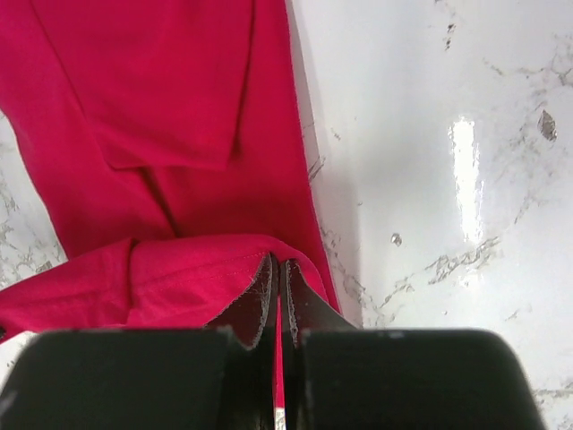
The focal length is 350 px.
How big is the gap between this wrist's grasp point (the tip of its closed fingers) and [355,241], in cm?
5.8

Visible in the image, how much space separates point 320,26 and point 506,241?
0.434 feet

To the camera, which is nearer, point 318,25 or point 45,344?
point 45,344

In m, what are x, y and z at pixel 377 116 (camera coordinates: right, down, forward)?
(0.043, -0.046, 0.162)

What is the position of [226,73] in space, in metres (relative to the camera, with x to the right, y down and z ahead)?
(-0.028, -0.068, 0.167)

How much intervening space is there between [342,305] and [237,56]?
0.484 ft

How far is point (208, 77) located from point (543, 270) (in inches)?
7.31

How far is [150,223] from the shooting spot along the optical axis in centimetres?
21.9

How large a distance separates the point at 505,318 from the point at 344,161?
0.117 m

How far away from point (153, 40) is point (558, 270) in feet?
0.729

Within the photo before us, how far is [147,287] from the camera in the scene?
0.193 m

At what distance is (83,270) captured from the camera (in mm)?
206

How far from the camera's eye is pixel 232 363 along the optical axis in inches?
1.56

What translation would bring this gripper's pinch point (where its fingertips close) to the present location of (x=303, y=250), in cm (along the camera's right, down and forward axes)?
(1.2, -0.2, 4.2)

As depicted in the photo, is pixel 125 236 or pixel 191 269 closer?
pixel 191 269

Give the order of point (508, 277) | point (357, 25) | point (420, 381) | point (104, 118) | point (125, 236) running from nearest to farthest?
1. point (420, 381)
2. point (357, 25)
3. point (508, 277)
4. point (104, 118)
5. point (125, 236)

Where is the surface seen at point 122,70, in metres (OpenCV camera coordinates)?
(-0.084, -0.075, 0.180)

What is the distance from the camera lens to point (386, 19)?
0.481 feet

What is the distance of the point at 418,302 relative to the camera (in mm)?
192

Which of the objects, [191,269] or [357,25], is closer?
[357,25]

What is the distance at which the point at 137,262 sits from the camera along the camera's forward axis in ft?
0.653

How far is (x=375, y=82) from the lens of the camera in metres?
0.157

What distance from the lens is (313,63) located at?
0.162m

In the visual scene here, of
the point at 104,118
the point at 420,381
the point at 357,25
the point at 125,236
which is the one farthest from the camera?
the point at 125,236

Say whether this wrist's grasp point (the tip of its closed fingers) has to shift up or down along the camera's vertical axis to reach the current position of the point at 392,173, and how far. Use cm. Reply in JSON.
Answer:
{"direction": "up", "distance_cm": 4.1}

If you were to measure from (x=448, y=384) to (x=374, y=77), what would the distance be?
15.0 centimetres

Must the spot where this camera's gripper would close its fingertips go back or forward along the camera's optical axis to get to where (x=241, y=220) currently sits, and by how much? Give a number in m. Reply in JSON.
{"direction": "forward", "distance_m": 0.048}
